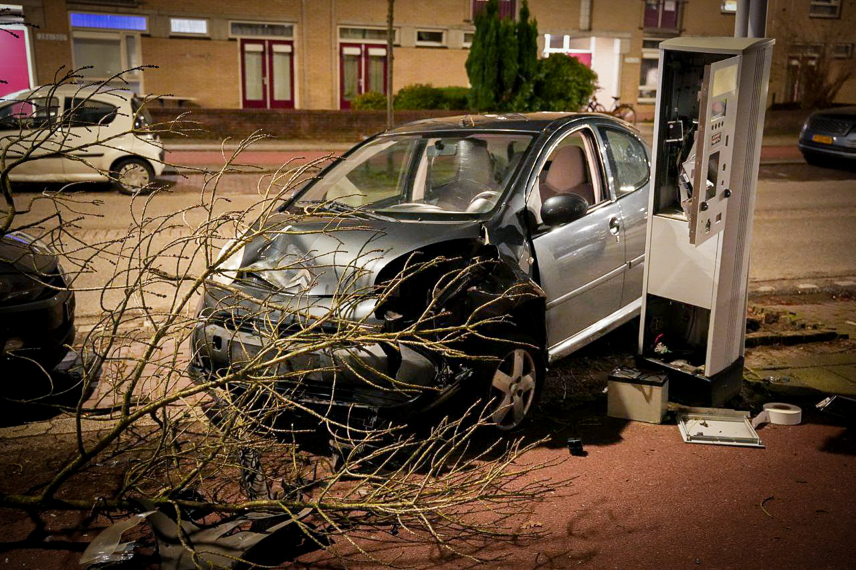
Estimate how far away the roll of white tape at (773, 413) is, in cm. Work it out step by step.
Opposite edges: (752, 418), (801, 415)
Real size ≈ 32.3 cm
Size in pixels = √((801 − 752)² + (418 − 415)²) = 49 px
Focal length ≈ 830 px
Distance = focal length × real size / size in pixels = 830 × 32.3 / 49 = 547.1 cm
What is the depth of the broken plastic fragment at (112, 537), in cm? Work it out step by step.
Opposite edges: (79, 564), (151, 513)
Real size ≈ 40.5 cm
Size in pixels = √((151 − 79)² + (564 − 513)²) = 88 px
Distance = focal length × real size / size in pixels = 830 × 40.5 / 88 = 382.0 cm
